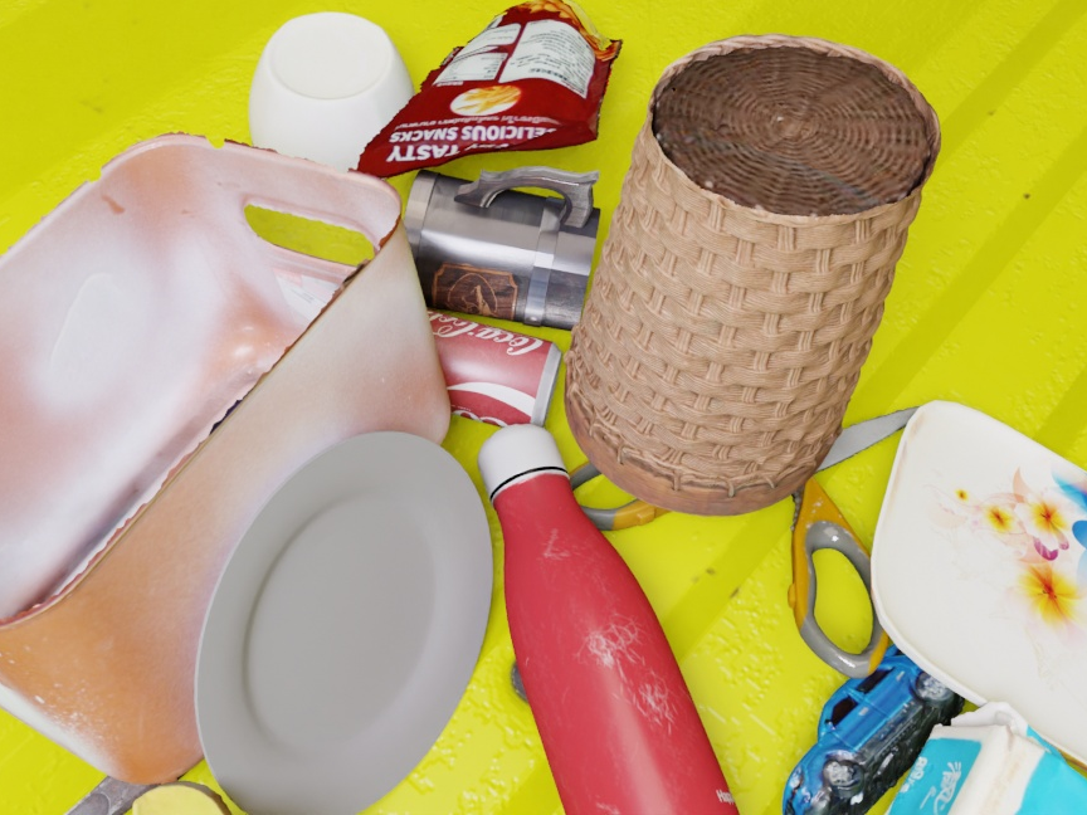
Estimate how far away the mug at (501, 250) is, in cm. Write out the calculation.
Opposite edges: (403, 220), (594, 249)
Actual span across the line of sight ≈ 11.1 cm
Span in pixels = √((594 − 403)² + (249 − 220)²) = 193 px
Focal length ≈ 1150 px
Depth = focal length × actual span ÷ span in pixels = 1150 × 11.1 ÷ 193 = 66.1 cm
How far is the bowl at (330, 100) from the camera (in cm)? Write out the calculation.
Opposite edges: (249, 90), (414, 91)
Actual span across the line of sight ≈ 10.7 cm
Span in pixels = √((414 − 249)² + (91 − 90)²) = 165 px
Depth = focal length × actual span ÷ span in pixels = 1150 × 10.7 ÷ 165 = 74.6 cm
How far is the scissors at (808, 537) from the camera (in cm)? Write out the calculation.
Opposite edges: (572, 475), (877, 664)
Actual span across the line of sight ≈ 19.4 cm
Span in pixels = √((877 − 572)² + (664 − 475)²) = 359 px
Depth = focal length × actual span ÷ span in pixels = 1150 × 19.4 ÷ 359 = 62.1 cm
